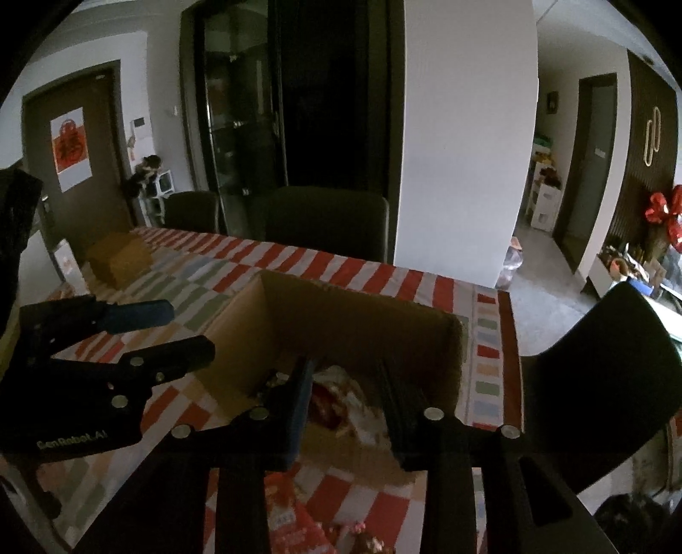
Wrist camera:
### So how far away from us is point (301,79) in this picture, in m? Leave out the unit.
1.114

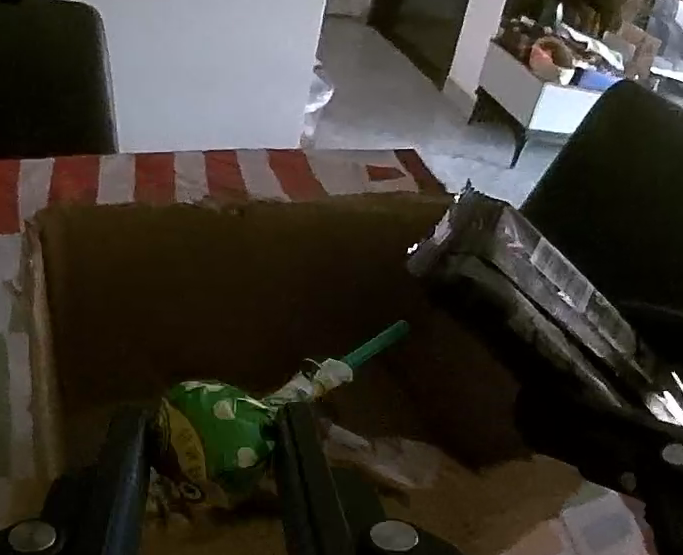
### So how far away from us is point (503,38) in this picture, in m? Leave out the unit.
2.343

